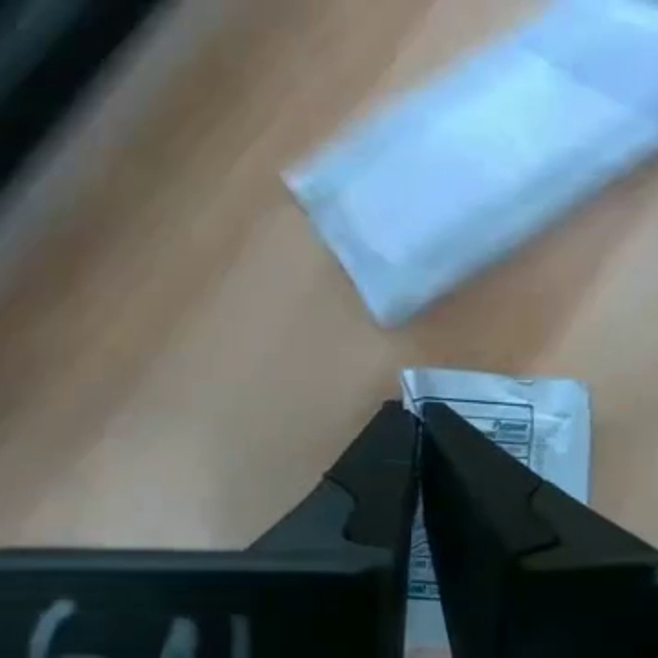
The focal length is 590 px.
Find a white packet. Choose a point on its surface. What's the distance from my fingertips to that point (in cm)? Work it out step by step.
Where the fingertips would meet: at (426, 437), depth: about 11.0 cm
White packet: at (459, 172), depth: about 10.5 cm
Forward = object depth - fingertip depth = 10.5 - 11.0 = -0.5 cm
Right of the fingertips: about 0.6 cm
Down from the fingertips: about -4.8 cm
Straight-line distance = sqrt(forward^2 + right^2 + down^2) = sqrt((-0.5)^2 + 0.6^2 + (-4.8)^2) = 4.9 cm
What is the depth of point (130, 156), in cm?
10.2
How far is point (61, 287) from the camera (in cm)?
10.1
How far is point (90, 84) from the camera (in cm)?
10.2
